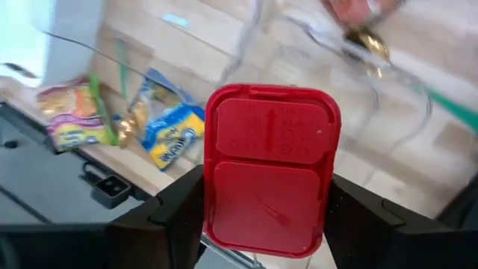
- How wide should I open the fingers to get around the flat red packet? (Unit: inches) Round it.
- Around 2 in.
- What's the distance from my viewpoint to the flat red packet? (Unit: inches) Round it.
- Around 3 in.
